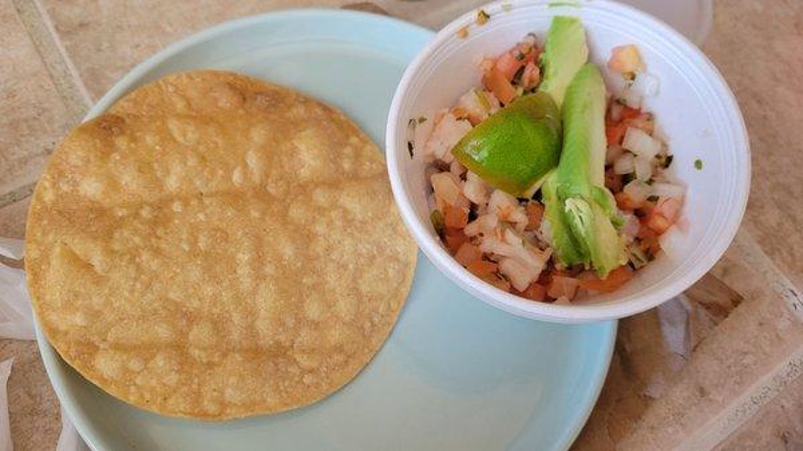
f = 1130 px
Q: Judging by the image, how wide do you think the fried tortilla at (216,248) is?
A: 12.6 cm.
Q: distance from camera to the diced tomato at (606,281)?
A: 34.8 cm.
Q: Determine whether the shrimp ceviche at (550,170) is narrower than 3.8 cm. (yes/no)
A: No.
Q: At what distance from the camera does the fried tortilla at (216,248) appear?
A: 37.0 cm.
Q: What would you say the width of the lime wedge at (514,145) is?
A: 2.4 cm.
